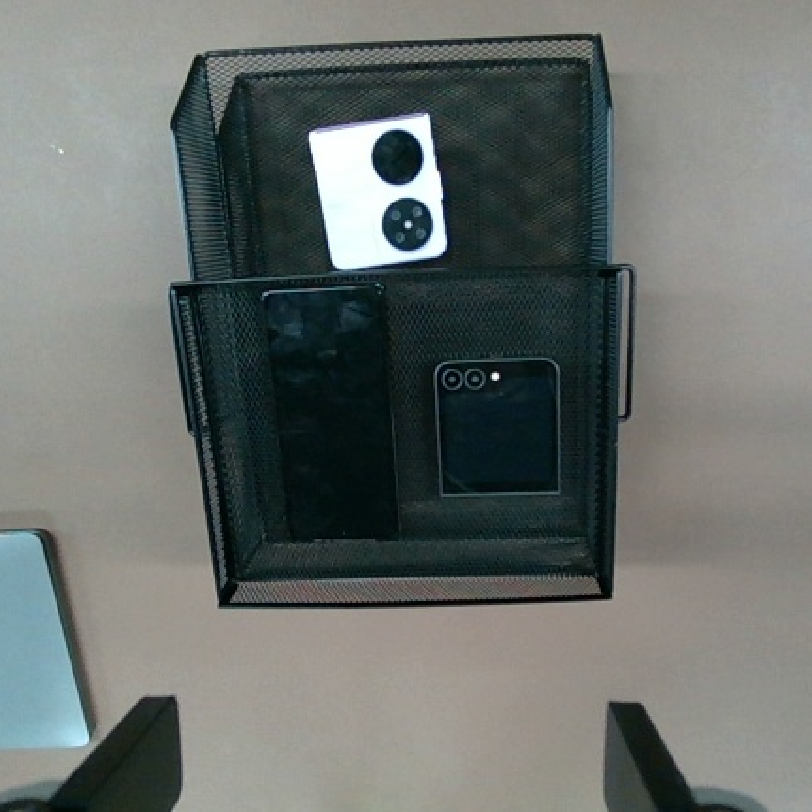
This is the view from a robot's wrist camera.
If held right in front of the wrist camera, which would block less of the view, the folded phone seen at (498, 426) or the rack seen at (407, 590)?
the folded phone

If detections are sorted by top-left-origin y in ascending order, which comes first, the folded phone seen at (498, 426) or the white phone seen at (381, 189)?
the white phone

